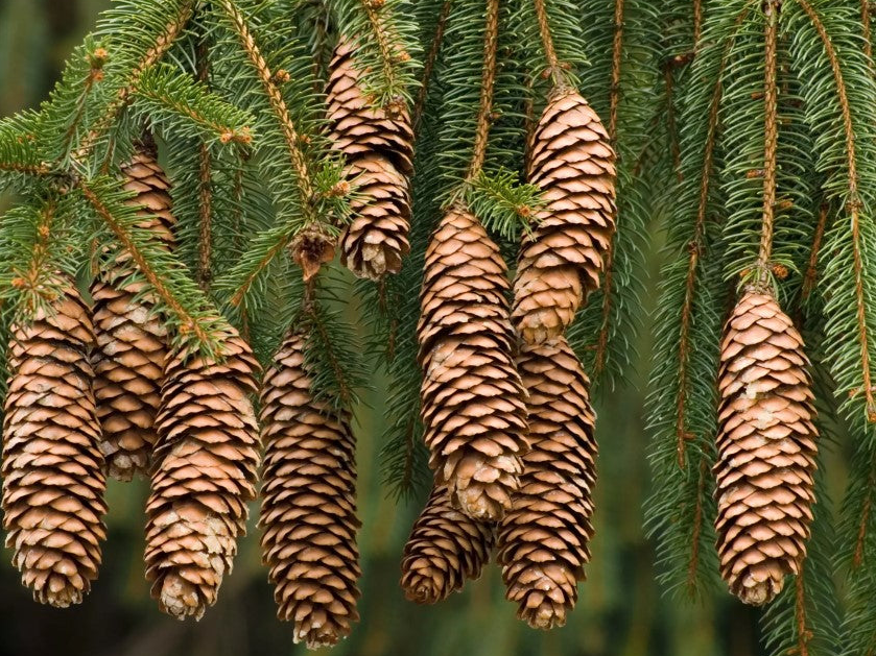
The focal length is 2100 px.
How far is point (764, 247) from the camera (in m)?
0.847
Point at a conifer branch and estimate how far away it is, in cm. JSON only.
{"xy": [270, 94], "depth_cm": 83.1}
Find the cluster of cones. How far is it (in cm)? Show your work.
Pixel: (514, 385)
Edges: (518, 614), (551, 101)
Size in the image = √((551 − 518)² + (614 − 101)²) = 514 px
Real size ≈ 19.8 cm
Distance = focal length × real size ÷ size in the image = 2100 × 19.8 ÷ 514 = 80.9 cm
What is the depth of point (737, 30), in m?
0.877
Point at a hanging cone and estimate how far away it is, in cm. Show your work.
Pixel: (132, 335)
Edges: (122, 479), (147, 138)
Size in the image = √((147 − 122)² + (479 − 138)²) = 342 px
Real size ≈ 13.5 cm
Distance = focal length × real size ÷ size in the image = 2100 × 13.5 ÷ 342 = 82.9 cm
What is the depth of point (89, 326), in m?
0.813
